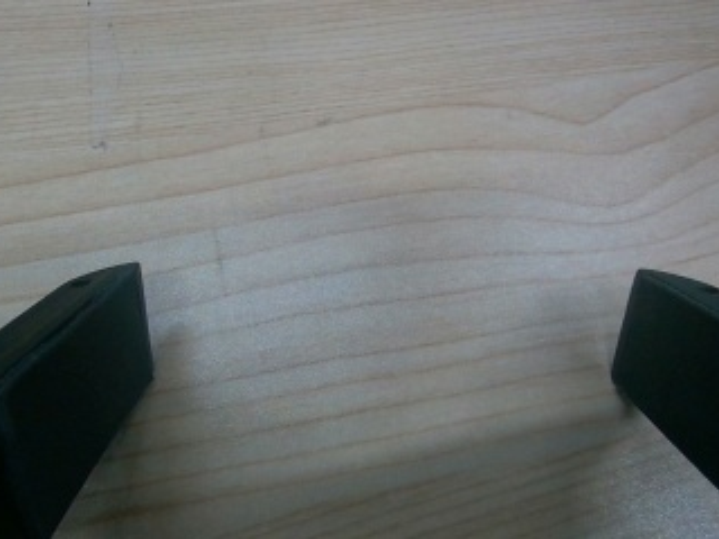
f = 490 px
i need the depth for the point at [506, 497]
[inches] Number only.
3.6

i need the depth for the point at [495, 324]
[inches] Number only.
4.2

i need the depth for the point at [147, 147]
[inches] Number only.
4.8

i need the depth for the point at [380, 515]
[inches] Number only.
3.5

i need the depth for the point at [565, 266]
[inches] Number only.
4.5

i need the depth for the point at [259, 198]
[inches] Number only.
4.6

